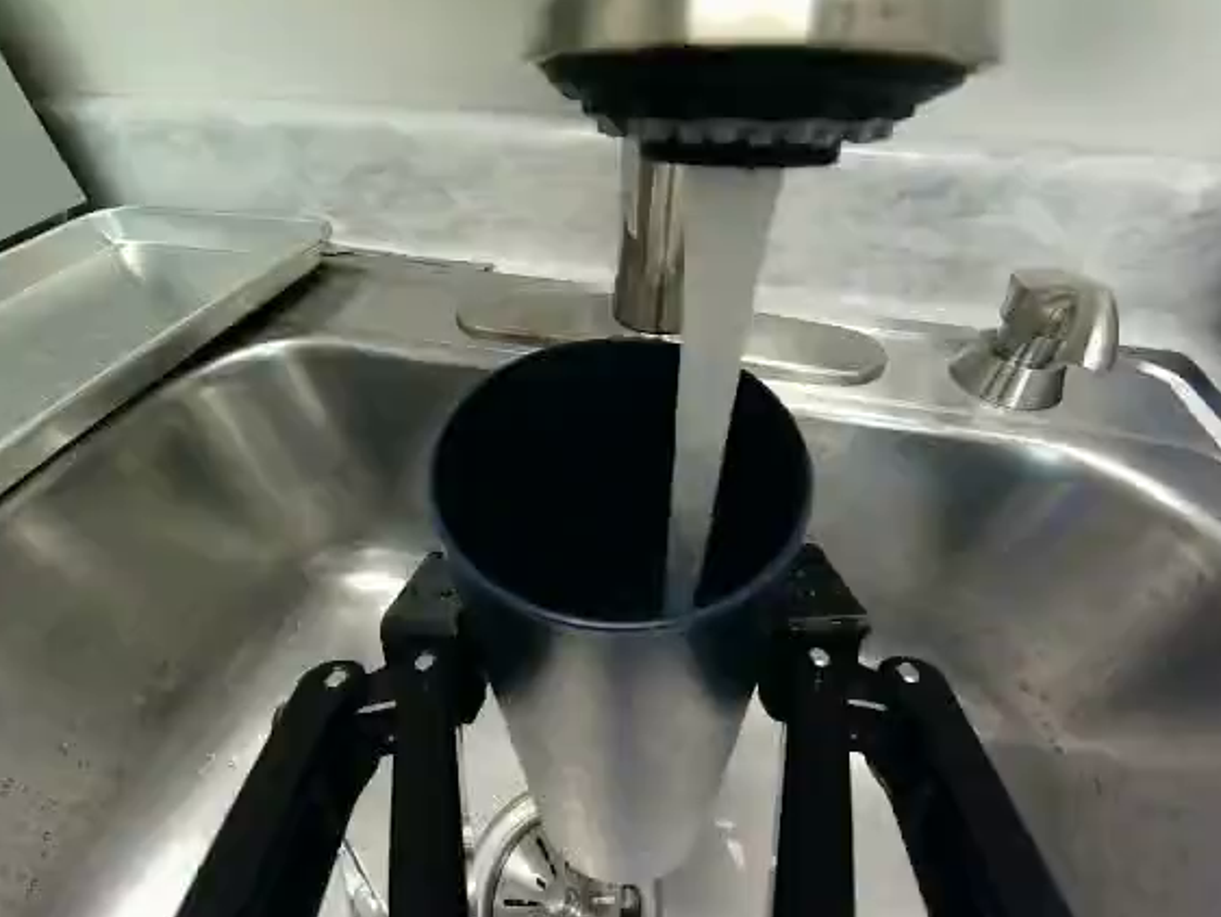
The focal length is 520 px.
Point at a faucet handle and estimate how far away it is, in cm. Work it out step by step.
Position in the image: (1037, 337)
Edges: (1000, 408), (1091, 281)
Span in the image = sqrt((1091 - 1000)^2 + (408 - 281)^2) = 156 px
Real span: about 7.2 cm
Distance = focal length * real span / span in the image = 520 * 7.2 / 156 = 24.0 cm
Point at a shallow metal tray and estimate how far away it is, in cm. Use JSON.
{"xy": [87, 333], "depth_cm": 32.7}
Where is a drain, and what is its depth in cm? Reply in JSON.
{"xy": [535, 881], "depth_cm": 30.6}
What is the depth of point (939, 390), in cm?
28.3
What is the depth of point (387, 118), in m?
0.361
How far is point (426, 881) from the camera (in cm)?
8.2
